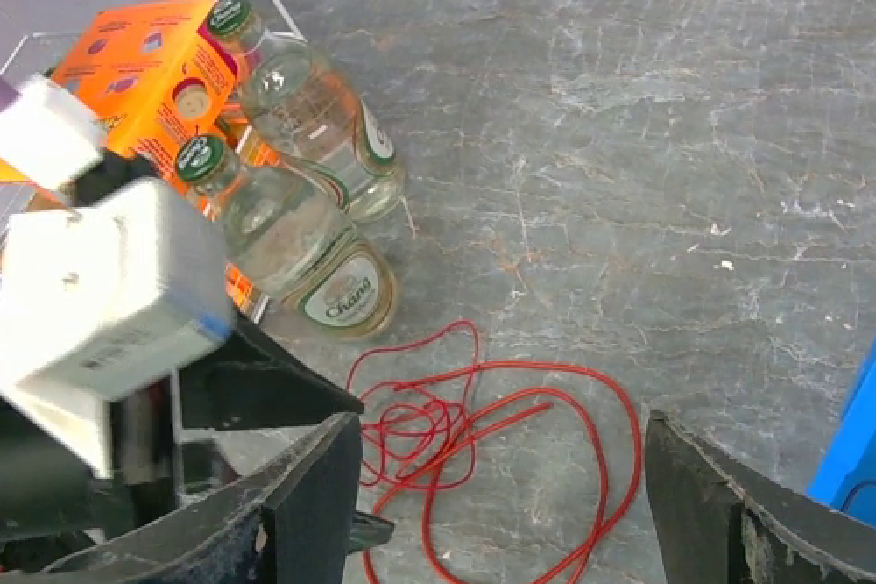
If the camera panned right, would the orange carton seen at column 146, row 67's distance from the centre of the view grow? Answer in JSON. -> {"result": "yes"}
Suppose a sheet of paper hides the photo's right half. Would most of the bottle seen at column 293, row 242 be hidden? Answer in JSON. -> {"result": "no"}
